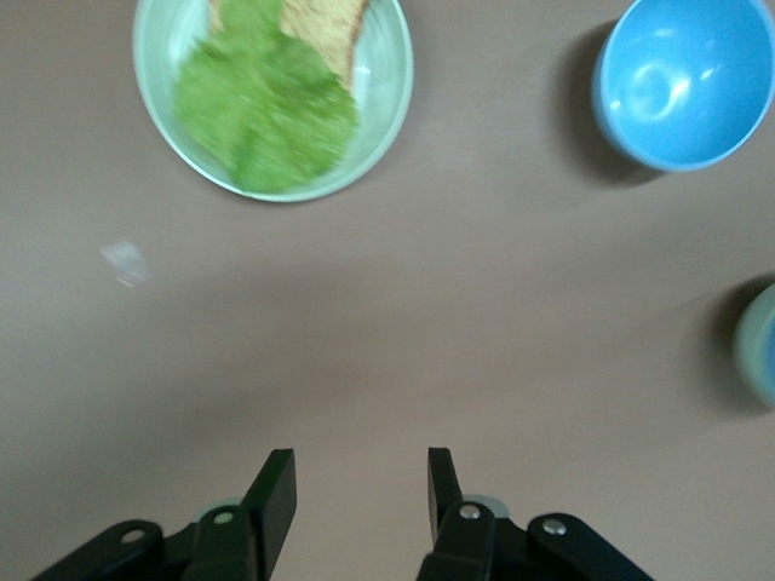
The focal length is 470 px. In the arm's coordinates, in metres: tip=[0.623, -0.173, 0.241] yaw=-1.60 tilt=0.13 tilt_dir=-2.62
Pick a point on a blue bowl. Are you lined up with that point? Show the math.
Blue bowl: pixel (684, 72)
Going straight down, the gripper lands at: (359, 311)
Error right in the image ≈ 0.268 m
Error up in the image ≈ 0.192 m
Image right, in the arm's axes = (cos(yaw), sin(yaw)) = (cos(-1.60), sin(-1.60)) = (-0.029, -1.000)
Image up, in the arm's axes = (-sin(yaw), cos(yaw)) = (1.000, -0.029)
Move = error right × image right + error up × image up = 0.268 × (-0.029, -1.000) + 0.192 × (1.000, -0.029) = (0.184, -0.274) m
Target = tip + move = (0.623, -0.173) + (0.184, -0.274) = (0.807, -0.447) m
Length of the move = √(0.184² + (-0.274)²) = 0.330 m
Lined up (within 0.02 m)? 0.330 ≥ 0.02, so no
